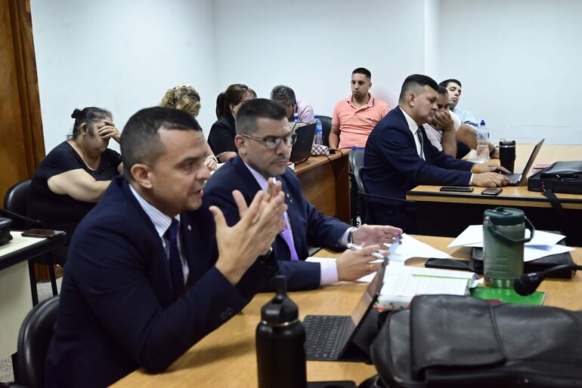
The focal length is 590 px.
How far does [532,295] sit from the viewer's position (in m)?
1.66

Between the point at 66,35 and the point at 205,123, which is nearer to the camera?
the point at 66,35

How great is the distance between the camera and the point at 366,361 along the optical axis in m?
1.32

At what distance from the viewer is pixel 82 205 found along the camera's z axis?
3367 millimetres

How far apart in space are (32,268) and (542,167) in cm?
302

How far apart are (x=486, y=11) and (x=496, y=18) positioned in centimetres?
14

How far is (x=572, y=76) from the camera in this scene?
634 cm

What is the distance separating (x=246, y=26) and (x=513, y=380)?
6502 mm

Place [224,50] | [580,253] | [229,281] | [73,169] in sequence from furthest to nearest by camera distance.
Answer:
[224,50] > [73,169] > [580,253] > [229,281]

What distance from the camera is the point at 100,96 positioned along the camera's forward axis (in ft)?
16.5

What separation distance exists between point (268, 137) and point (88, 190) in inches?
59.0

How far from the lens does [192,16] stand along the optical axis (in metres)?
6.52

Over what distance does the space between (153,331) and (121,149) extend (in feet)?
1.62

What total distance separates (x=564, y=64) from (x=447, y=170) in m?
3.82

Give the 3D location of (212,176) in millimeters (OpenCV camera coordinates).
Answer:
(-279, -63, 2117)

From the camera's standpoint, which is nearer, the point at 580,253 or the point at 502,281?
the point at 502,281

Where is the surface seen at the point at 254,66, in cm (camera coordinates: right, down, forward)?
(-44, -151, 705)

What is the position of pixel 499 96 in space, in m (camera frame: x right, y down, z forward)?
(2.33, -1.09, 6.62)

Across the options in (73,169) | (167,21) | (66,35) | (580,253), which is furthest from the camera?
(167,21)

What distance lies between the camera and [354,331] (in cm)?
129

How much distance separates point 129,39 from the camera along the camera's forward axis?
5402 millimetres

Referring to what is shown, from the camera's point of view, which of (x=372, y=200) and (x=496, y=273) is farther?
(x=372, y=200)

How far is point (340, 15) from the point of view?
6.58 m
